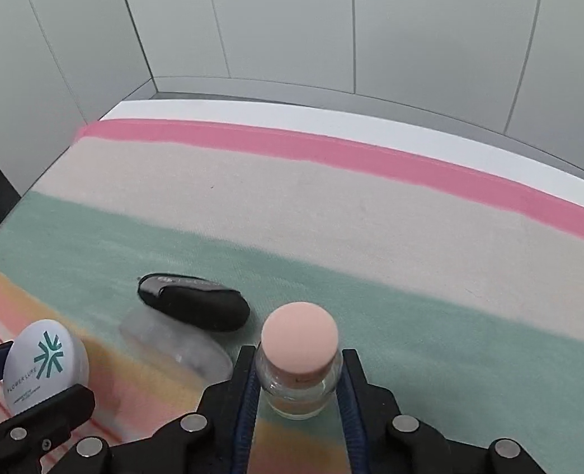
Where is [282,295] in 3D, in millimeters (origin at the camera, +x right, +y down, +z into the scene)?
(-5, 29, 172)

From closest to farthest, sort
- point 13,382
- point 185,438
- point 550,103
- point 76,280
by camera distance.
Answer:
1. point 185,438
2. point 13,382
3. point 76,280
4. point 550,103

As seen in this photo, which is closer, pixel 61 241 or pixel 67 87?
pixel 61 241

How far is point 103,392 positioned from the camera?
146 millimetres

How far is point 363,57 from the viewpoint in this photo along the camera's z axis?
88.2 cm

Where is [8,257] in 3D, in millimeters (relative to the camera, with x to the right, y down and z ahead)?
(-236, 11, 215)

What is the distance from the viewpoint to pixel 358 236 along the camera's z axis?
0.191m

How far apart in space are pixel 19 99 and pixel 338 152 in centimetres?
115.6

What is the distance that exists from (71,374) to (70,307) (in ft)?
0.247

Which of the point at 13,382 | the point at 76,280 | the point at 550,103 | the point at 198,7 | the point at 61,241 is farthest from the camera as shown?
the point at 198,7

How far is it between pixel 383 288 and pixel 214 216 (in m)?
0.110

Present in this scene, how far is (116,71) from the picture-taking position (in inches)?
44.54

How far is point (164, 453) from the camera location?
6.0cm

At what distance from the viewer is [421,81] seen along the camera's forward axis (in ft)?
2.801

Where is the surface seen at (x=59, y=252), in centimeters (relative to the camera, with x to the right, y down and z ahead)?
(-17.0, 0.7, 21.1)

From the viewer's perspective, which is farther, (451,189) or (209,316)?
(451,189)

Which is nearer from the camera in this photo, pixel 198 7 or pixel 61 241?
pixel 61 241

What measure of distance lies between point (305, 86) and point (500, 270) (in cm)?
102.5

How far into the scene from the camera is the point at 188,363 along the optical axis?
0.133 m

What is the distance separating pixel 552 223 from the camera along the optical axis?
0.598ft

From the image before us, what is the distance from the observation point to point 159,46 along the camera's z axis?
1.151 meters

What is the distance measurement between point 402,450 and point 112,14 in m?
1.482

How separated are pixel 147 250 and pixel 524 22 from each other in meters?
0.910
